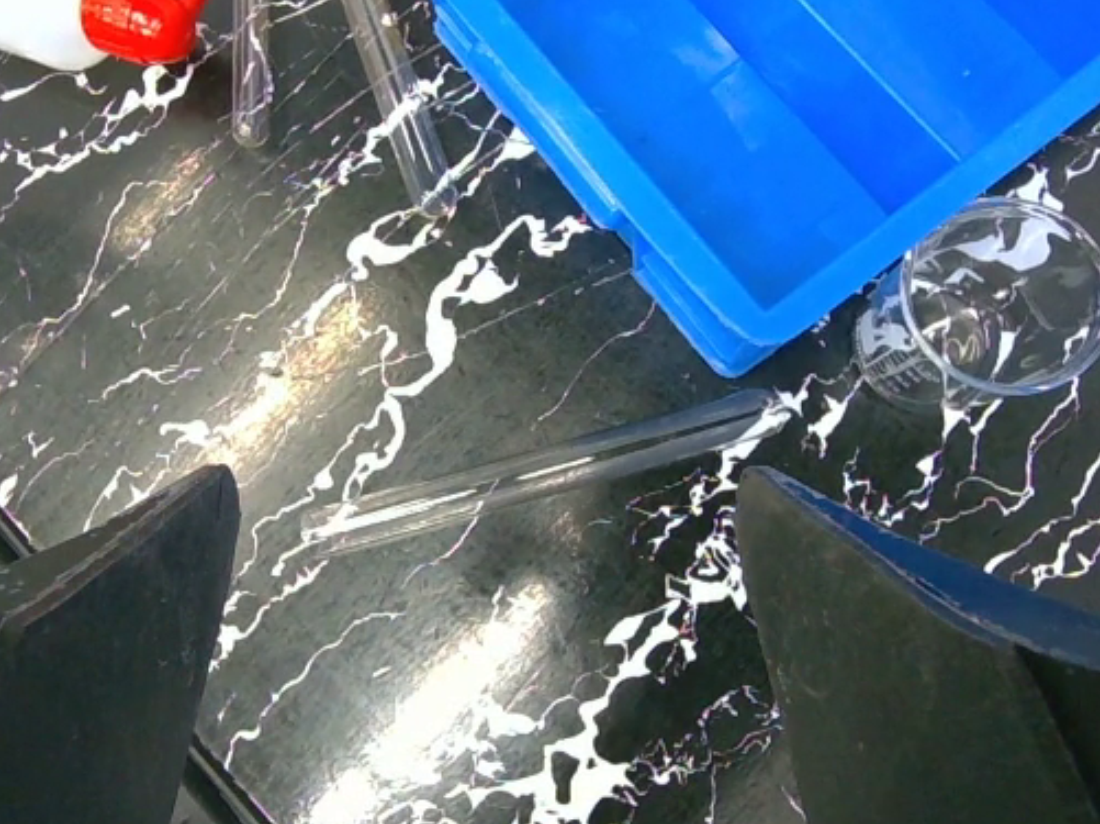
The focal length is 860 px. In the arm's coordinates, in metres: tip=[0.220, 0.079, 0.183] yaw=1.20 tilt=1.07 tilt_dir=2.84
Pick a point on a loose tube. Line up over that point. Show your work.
Loose tube: pixel (541, 473)
Going straight down, the gripper lands at: (545, 517)
Gap right in the picture ≈ -0.001 m
Gap up in the picture ≈ 0.017 m
Picture right, in the arm's axes = (cos(yaw), sin(yaw)) = (cos(1.20), sin(1.20)) = (0.362, 0.932)
Picture up, in the arm's axes = (-sin(yaw), cos(yaw)) = (-0.932, 0.362)
Move = gap right × picture right + gap up × picture up = -0.001 × (0.362, 0.932) + 0.017 × (-0.932, 0.362) = (-0.016, 0.005) m
New position = tip + move = (0.220, 0.079) + (-0.016, 0.005) = (0.204, 0.084) m
Distance to move = √((-0.016)² + 0.005²) = 0.017 m
Lined up to begin with (within 0.02 m)? 0.017 < 0.02, so yes
